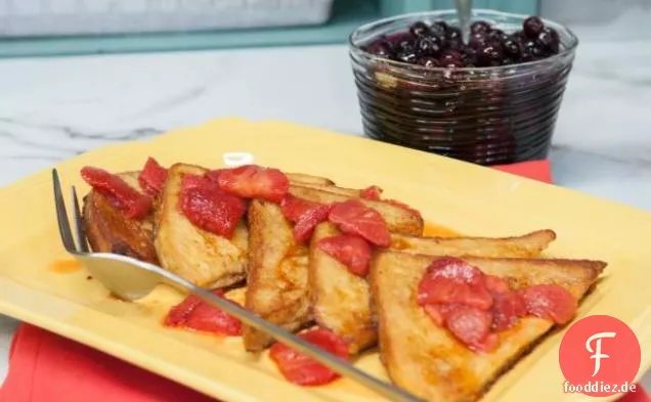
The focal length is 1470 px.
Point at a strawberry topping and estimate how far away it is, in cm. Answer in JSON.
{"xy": [484, 302], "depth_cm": 67.2}
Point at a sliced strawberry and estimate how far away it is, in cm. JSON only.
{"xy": [307, 364], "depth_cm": 66.1}
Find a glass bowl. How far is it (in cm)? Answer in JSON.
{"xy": [462, 96], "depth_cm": 85.3}
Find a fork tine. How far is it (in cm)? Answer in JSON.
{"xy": [62, 215], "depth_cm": 78.7}
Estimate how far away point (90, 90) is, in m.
1.154
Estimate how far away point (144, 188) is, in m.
0.810
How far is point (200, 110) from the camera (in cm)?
110.9
